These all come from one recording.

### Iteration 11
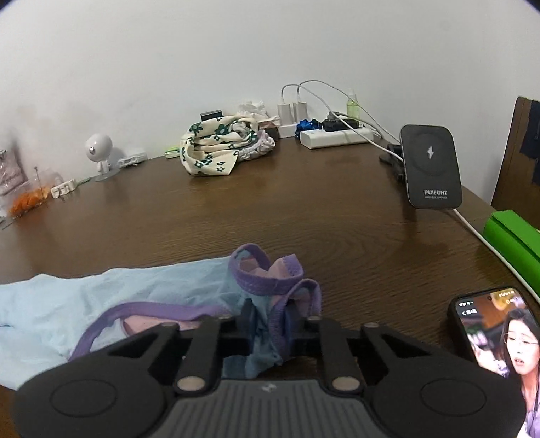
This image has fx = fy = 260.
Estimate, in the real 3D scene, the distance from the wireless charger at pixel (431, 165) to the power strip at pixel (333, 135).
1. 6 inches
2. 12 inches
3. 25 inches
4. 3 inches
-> 2.
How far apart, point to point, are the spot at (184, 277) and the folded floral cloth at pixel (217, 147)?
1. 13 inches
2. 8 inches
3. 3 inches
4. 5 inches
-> 1.

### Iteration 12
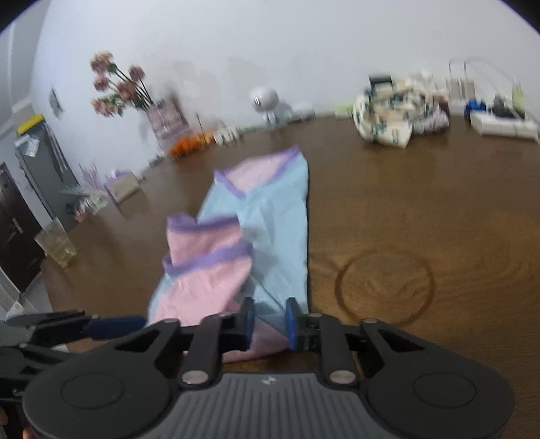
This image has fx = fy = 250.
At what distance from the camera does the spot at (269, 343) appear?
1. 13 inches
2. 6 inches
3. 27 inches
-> 2.

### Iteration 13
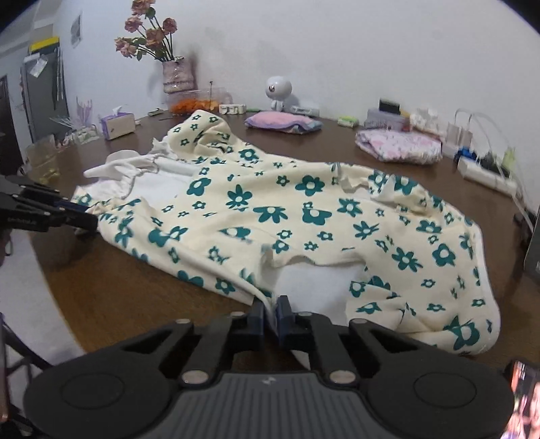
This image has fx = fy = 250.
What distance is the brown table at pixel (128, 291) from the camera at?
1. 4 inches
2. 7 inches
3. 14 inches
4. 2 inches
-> 2.
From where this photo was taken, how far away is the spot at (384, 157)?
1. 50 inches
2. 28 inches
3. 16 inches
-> 3.
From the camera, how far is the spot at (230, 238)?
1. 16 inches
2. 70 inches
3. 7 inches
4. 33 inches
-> 3.
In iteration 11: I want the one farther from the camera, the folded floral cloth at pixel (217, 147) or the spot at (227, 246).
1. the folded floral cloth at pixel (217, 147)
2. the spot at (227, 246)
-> 1.
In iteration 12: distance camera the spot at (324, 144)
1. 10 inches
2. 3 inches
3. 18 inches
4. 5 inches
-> 3.

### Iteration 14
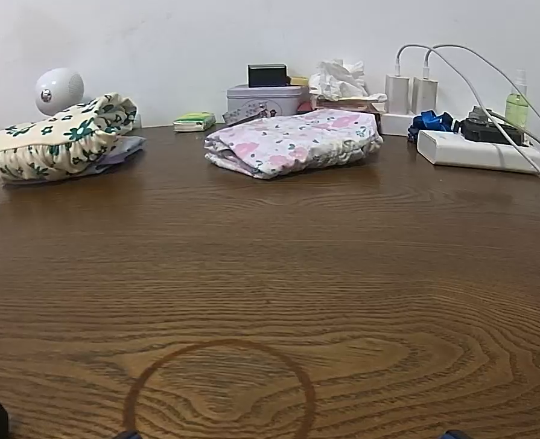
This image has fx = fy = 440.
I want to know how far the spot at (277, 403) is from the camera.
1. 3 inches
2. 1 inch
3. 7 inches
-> 3.
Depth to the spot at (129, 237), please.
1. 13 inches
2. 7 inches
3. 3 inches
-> 1.
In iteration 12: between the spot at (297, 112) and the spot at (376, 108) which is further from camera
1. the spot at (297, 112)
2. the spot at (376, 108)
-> 1.

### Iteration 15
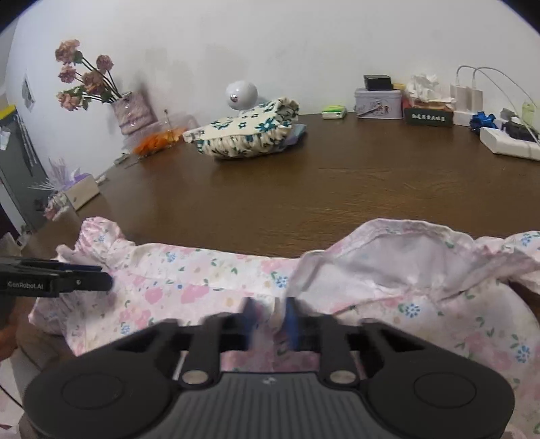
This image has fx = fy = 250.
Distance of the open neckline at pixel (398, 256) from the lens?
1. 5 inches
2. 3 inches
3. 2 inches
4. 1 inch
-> 1.
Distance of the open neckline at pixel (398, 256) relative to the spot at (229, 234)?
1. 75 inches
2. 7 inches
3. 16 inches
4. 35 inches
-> 2.
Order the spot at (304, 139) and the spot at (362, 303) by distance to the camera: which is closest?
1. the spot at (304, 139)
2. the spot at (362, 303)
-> 2.
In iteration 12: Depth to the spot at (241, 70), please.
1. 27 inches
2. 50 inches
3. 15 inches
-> 1.
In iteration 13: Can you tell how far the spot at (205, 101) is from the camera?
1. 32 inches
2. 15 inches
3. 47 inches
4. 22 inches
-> 1.
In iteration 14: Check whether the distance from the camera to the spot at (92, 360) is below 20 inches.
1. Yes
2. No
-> 1.
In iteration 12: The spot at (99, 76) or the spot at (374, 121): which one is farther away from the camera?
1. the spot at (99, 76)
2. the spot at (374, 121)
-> 1.
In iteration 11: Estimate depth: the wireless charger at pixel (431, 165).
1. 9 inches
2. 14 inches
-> 1.
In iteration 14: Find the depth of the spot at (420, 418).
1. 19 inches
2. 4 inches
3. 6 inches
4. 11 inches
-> 3.
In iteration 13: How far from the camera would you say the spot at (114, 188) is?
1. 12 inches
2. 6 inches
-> 1.
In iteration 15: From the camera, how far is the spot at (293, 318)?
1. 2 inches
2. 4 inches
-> 2.
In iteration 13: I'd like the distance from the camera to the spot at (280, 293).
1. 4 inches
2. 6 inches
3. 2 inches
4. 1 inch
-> 2.
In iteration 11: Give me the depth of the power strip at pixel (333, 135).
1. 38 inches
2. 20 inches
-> 2.
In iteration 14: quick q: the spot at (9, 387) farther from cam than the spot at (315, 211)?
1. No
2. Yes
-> 1.
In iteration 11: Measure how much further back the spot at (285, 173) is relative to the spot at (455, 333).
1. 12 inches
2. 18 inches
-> 1.
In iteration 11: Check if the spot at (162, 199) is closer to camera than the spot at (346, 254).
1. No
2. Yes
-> 1.
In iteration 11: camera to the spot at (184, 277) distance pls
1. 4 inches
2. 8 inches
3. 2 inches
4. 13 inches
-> 2.
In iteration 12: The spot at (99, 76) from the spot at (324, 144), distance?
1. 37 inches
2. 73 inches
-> 1.
